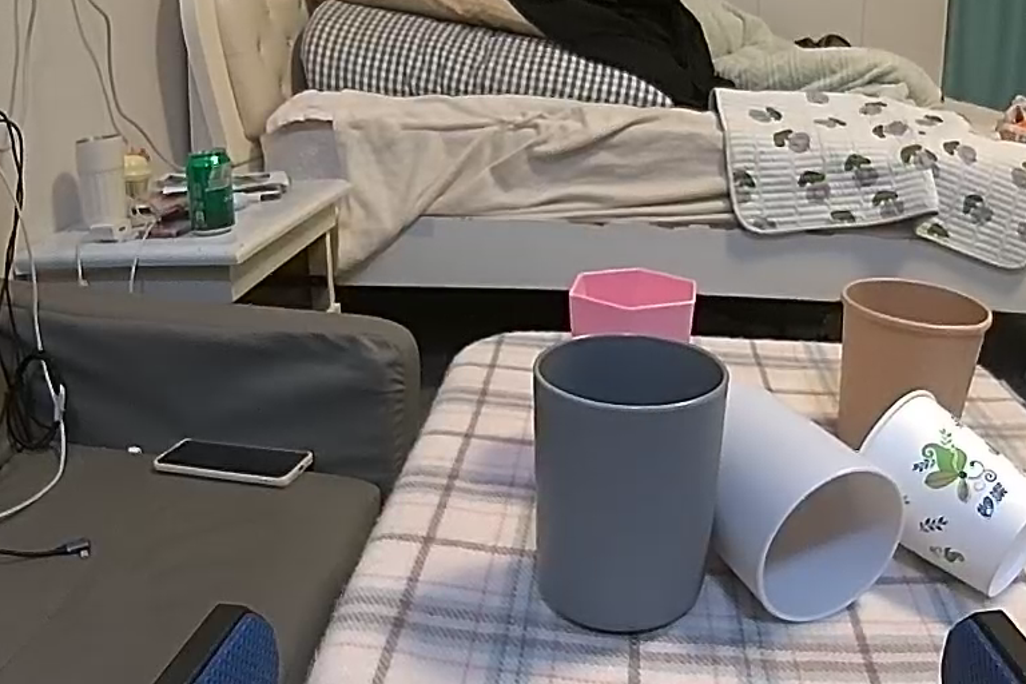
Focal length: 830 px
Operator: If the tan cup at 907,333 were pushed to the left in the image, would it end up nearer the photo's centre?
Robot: Yes.
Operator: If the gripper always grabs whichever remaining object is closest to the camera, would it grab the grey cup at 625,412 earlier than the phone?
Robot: Yes.
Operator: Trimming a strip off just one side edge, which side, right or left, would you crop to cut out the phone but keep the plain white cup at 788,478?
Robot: Left.
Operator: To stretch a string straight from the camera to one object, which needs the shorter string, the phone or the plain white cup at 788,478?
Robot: The plain white cup.
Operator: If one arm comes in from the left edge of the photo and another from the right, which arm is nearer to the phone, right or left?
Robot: Left.
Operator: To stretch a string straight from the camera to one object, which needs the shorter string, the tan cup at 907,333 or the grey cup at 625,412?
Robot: The grey cup.
